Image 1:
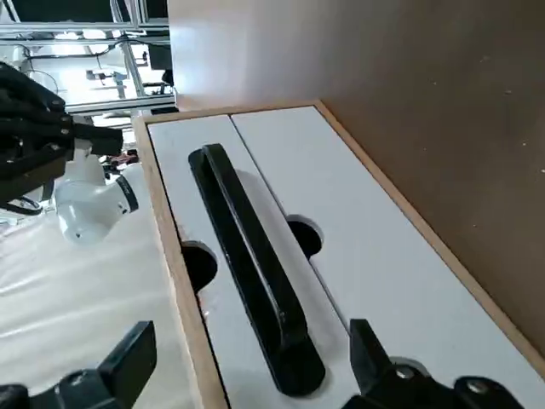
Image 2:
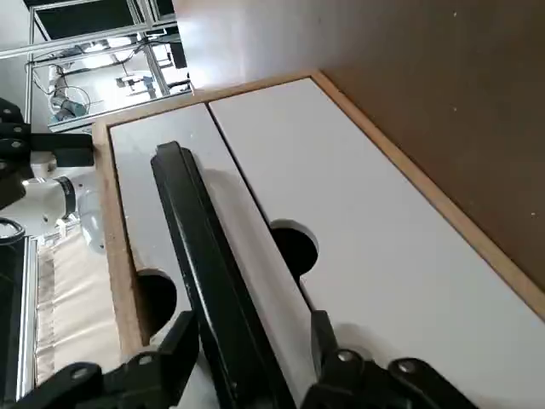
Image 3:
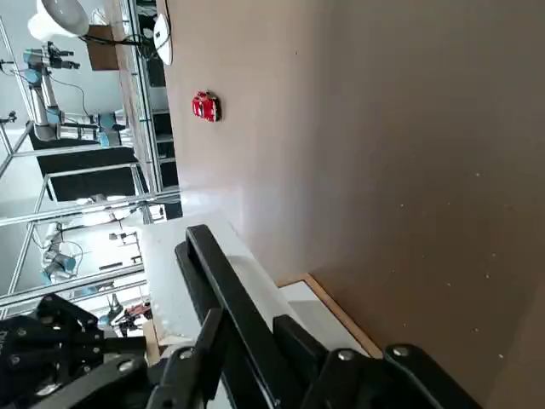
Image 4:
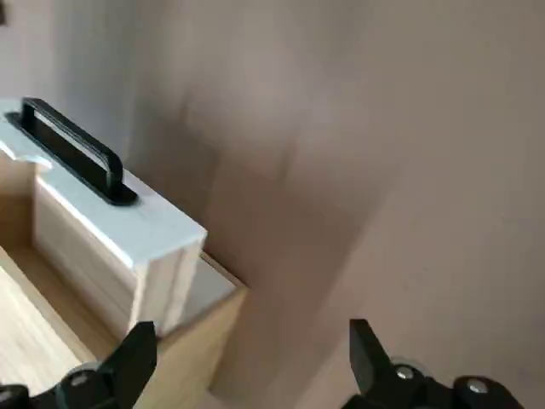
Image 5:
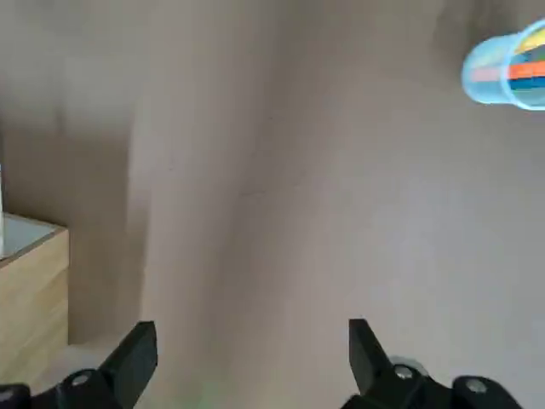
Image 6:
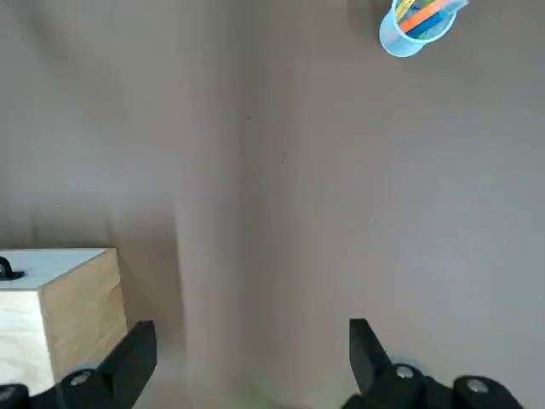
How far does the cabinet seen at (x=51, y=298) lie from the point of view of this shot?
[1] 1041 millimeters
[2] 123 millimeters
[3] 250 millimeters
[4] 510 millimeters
4
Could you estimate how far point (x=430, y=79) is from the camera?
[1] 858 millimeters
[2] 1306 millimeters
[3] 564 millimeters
3
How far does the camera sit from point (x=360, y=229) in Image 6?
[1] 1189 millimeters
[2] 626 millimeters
2
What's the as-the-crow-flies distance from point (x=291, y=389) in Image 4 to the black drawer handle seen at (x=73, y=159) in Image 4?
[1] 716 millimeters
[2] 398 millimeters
2
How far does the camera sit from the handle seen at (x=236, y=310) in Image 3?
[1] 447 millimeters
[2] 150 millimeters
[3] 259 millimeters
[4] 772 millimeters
2
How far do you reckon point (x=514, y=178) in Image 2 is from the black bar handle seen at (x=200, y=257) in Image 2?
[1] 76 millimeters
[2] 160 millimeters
2
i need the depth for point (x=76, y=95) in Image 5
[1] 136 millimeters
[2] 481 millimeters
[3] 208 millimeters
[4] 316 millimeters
2
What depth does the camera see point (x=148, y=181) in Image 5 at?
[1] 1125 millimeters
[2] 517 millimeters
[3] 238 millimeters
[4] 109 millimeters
2
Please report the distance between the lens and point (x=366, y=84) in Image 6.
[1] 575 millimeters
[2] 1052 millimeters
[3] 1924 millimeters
1
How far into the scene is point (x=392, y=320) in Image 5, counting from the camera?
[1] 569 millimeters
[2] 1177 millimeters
1
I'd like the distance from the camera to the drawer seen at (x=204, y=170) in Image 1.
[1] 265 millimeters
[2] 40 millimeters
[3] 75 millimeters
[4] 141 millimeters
1
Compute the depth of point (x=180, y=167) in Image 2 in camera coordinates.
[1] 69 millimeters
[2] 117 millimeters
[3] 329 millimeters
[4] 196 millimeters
4
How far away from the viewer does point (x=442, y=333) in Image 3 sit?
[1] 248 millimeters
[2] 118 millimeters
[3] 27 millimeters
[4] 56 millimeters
1
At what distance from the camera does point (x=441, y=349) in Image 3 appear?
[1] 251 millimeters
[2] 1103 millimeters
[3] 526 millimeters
1
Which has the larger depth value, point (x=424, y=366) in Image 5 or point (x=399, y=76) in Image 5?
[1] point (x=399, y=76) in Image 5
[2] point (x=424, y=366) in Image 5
2
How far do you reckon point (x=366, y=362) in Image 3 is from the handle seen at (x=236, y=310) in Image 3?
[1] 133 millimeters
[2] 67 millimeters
2
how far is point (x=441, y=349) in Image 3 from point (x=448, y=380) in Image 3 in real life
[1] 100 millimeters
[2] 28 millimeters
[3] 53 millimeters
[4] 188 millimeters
4
